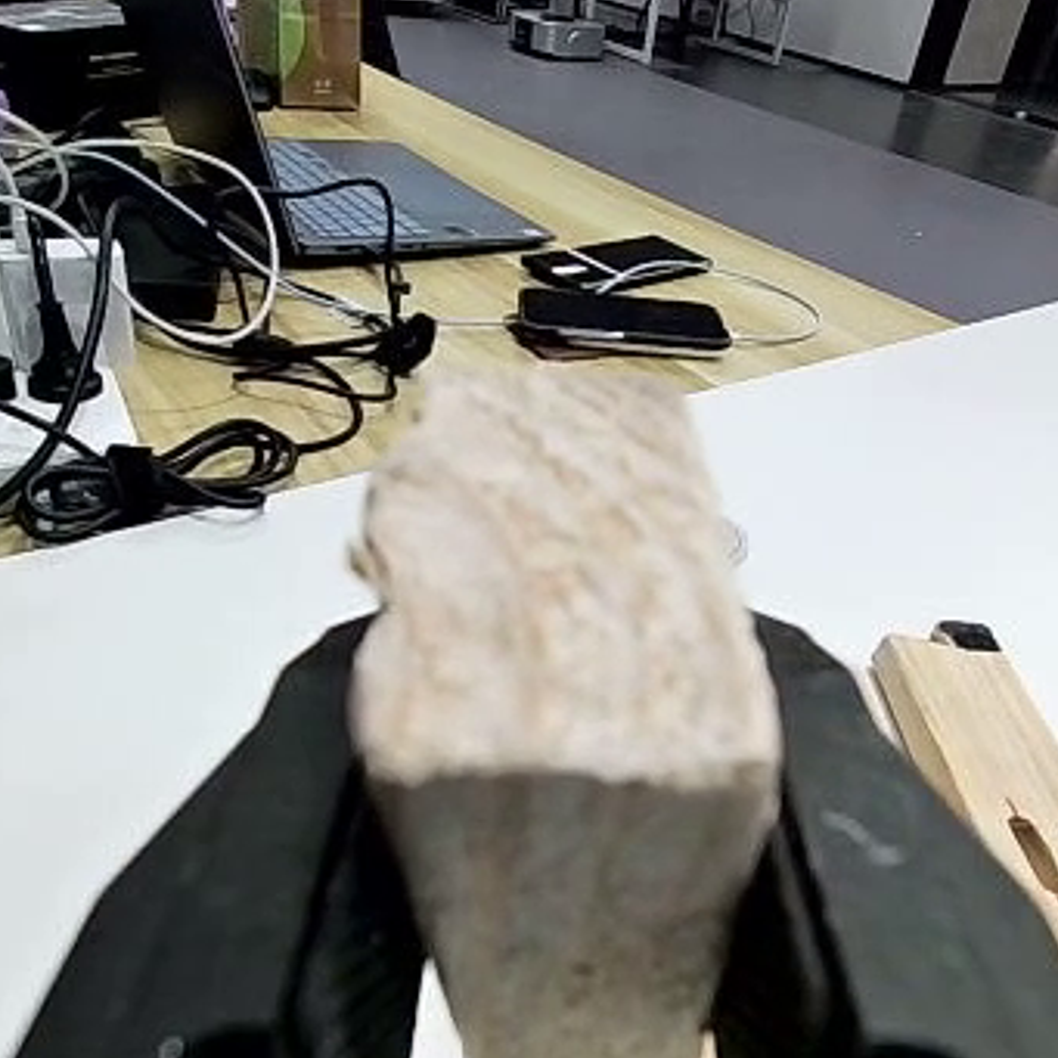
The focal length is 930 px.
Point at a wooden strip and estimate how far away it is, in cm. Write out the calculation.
Position in the image: (563, 693)
Edge pixels: (408, 874), (777, 765)
Size in the image = sqrt((777 - 408)^2 + (874 - 765)^2) = 385 px
Physical size ≈ 2.6 cm
Distance = focal length * physical size / size in the image = 930 * 2.6 / 385 = 6.3 cm
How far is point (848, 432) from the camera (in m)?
0.608
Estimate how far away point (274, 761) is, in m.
0.067
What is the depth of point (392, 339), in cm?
60.7
